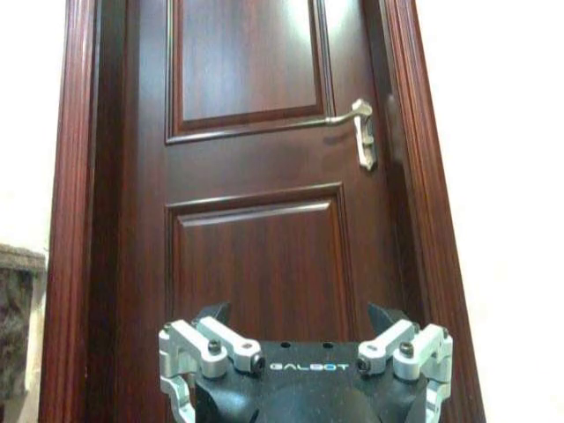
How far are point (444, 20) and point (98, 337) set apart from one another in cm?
96.6

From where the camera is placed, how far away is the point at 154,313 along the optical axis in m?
0.68

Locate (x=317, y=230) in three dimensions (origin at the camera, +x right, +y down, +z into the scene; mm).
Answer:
(76, 27, 715)

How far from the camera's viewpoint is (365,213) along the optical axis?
717mm

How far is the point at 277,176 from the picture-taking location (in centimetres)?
73.7

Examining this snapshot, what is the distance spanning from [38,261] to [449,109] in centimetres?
90.6

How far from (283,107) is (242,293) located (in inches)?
15.00

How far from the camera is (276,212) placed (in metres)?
0.72

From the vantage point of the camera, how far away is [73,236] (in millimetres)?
602

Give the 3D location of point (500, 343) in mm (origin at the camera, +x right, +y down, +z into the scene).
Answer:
(425, 191, 572)

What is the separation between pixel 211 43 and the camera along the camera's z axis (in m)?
0.81

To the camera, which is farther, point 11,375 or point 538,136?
point 538,136

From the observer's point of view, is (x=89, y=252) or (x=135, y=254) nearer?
(x=89, y=252)

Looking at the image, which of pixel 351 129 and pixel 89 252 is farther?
pixel 351 129

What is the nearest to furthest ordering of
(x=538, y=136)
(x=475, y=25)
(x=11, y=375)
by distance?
(x=11, y=375), (x=538, y=136), (x=475, y=25)

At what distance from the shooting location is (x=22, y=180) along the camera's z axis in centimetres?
66.7

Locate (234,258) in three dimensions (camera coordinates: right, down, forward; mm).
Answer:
(-128, 79, 707)

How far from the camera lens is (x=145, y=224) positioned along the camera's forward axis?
28.26 inches

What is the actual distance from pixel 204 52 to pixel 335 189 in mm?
469

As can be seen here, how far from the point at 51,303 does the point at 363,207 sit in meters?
0.70

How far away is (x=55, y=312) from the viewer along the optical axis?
0.57 metres

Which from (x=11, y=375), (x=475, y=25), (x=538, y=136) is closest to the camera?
(x=11, y=375)

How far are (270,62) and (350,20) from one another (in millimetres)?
245
